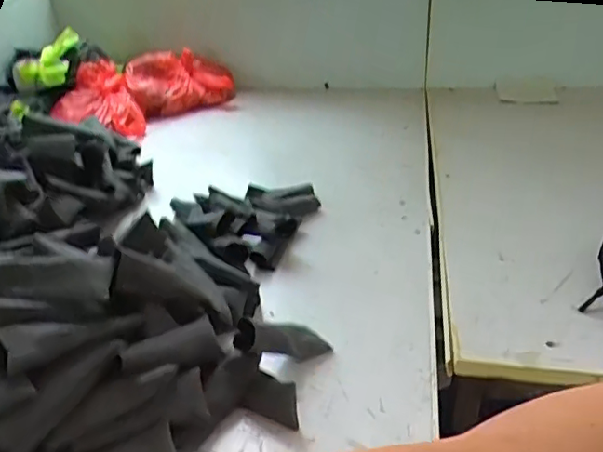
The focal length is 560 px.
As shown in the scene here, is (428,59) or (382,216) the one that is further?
(428,59)

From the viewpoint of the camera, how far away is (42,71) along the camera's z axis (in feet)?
3.626

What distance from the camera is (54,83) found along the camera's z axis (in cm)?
109.6

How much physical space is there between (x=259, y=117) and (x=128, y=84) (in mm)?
277

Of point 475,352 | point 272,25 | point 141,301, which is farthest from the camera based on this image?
point 272,25

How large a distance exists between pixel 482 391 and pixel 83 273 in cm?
39.5

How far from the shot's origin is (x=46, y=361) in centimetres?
41.5

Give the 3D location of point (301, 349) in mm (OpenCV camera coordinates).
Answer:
(0, 115, 527)

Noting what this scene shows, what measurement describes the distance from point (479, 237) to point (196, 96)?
2.021 feet

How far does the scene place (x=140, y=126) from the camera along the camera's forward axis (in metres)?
1.108

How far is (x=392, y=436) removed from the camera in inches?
18.45

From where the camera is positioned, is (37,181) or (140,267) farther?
(37,181)

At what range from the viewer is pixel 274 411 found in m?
0.489

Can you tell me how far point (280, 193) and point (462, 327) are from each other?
334 millimetres

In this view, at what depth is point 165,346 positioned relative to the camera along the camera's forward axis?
1.527 ft

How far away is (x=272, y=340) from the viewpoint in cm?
51.9

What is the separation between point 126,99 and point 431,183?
642mm

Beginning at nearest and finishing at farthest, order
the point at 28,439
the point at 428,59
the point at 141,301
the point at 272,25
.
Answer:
the point at 28,439, the point at 141,301, the point at 428,59, the point at 272,25

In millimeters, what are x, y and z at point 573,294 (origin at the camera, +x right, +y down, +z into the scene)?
(295, 74, 611)

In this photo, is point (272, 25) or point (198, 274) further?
point (272, 25)

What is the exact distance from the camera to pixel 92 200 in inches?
29.59

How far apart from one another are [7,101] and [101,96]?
185mm

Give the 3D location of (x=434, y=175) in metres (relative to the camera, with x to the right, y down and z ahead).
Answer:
(0.190, -0.073, 0.807)
